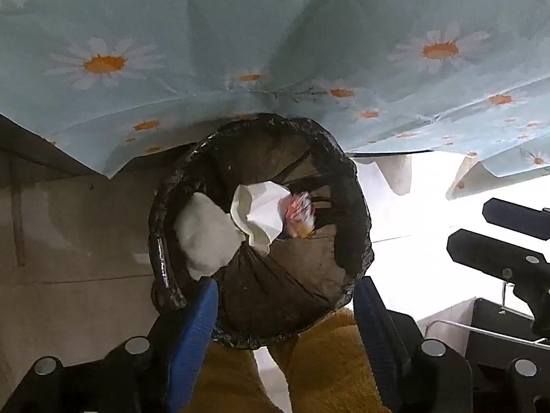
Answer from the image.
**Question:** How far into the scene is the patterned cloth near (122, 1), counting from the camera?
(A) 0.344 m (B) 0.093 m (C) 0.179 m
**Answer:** (B)

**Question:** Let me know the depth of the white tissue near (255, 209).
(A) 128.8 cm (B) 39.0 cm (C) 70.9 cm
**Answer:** (B)

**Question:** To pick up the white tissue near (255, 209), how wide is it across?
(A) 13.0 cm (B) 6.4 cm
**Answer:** (B)

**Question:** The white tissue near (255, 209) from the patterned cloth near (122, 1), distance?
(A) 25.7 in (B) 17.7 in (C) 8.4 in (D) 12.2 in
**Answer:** (D)

